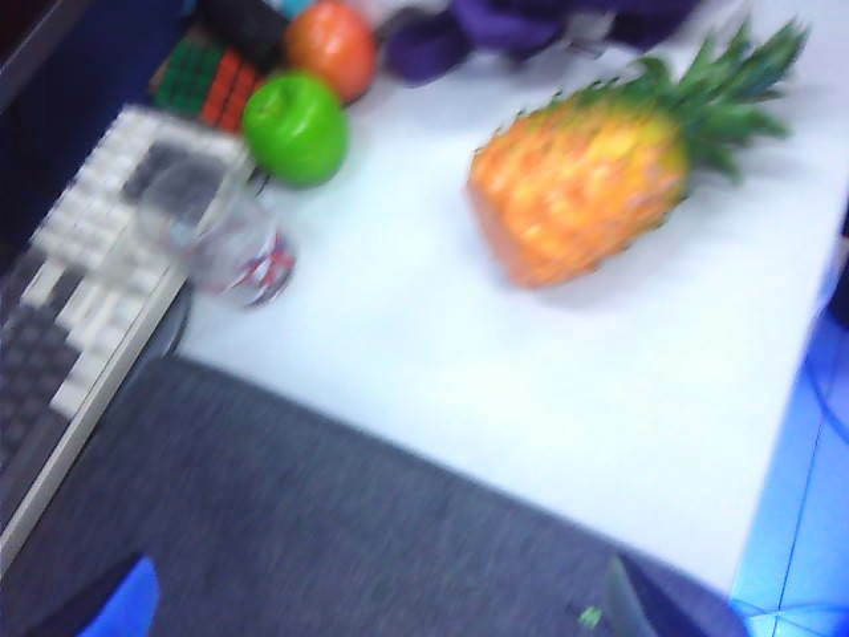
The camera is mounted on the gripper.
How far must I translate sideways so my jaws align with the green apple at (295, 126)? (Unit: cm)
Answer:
Left: 9.9 cm
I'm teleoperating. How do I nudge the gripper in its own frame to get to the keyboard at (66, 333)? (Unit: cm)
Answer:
Left: 26.4 cm, then down: 14.4 cm, then forward: 31.6 cm
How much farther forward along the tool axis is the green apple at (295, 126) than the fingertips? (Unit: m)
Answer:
0.395 m
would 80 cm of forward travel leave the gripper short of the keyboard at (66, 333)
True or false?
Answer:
False
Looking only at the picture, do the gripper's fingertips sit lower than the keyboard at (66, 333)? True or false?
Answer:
True
